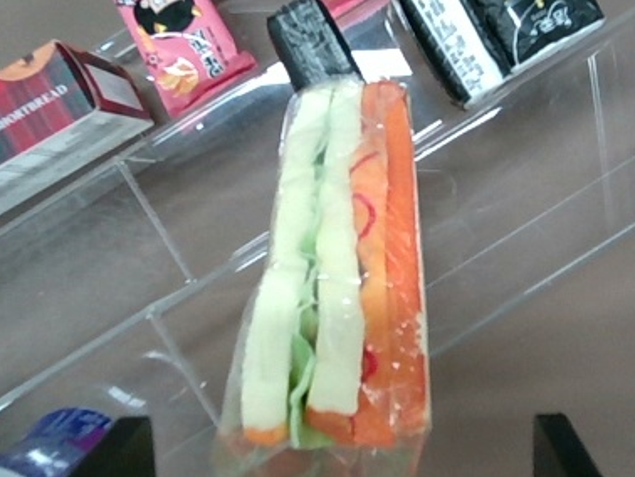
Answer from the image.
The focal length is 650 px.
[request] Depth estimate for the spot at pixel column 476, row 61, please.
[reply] 262 millimeters.
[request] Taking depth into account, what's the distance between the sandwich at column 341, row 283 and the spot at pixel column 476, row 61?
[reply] 126 millimeters.
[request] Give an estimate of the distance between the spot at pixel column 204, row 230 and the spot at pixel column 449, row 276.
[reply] 160 millimeters.
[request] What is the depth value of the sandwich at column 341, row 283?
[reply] 193 millimeters.
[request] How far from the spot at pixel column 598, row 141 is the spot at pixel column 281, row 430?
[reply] 311 millimeters.
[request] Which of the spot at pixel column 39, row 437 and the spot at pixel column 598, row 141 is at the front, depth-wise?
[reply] The spot at pixel column 39, row 437.
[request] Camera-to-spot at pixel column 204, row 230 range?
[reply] 427 millimeters.
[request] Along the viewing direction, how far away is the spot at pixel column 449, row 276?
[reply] 412 millimeters.
